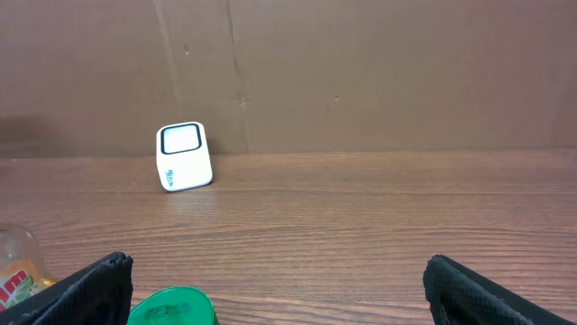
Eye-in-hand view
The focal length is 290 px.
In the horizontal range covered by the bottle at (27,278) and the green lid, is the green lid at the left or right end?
right
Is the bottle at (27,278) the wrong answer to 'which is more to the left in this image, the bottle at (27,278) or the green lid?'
no
